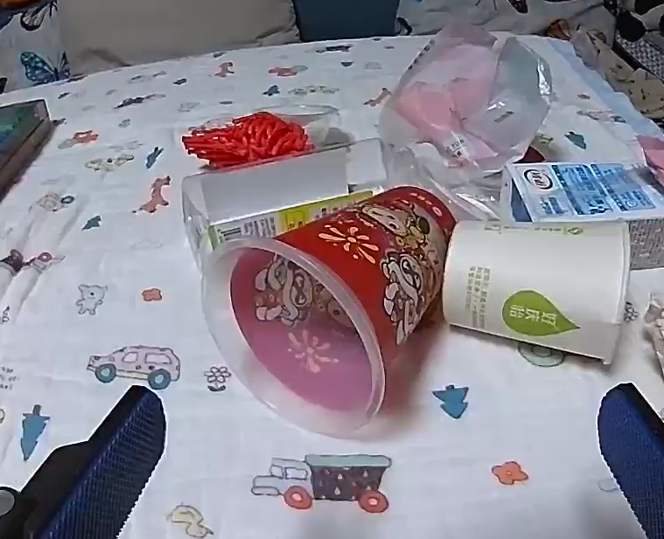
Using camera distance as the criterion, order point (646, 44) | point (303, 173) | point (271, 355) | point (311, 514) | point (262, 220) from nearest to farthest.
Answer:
point (311, 514) < point (271, 355) < point (262, 220) < point (303, 173) < point (646, 44)

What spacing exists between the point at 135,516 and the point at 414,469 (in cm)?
12.0

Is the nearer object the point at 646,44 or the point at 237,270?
the point at 237,270

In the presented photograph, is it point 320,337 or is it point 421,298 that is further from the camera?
point 320,337

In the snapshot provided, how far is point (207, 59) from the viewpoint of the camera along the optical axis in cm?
65.9

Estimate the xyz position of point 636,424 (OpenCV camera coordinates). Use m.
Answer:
(0.057, 0.031, 0.088)

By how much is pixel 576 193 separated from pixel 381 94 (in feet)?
0.911

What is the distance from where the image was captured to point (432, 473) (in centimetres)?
21.0

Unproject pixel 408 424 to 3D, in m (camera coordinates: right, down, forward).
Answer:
(0.033, 0.069, 0.231)

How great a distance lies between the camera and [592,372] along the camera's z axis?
0.785 ft

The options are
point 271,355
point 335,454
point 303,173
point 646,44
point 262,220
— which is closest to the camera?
point 335,454

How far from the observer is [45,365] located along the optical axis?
269 mm

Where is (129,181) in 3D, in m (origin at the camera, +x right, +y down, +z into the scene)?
(-0.170, -0.071, 0.424)

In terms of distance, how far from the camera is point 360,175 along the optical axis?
37.7 centimetres

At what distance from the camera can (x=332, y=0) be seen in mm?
1266

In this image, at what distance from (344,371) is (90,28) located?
1.251 m

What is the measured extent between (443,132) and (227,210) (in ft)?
0.486

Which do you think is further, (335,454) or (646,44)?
(646,44)

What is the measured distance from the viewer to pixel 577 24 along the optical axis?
1.182 m

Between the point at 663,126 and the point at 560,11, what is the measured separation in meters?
0.403

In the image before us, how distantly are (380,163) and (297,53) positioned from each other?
1.115ft

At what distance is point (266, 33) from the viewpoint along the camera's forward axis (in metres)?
1.213

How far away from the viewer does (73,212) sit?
1.300 ft
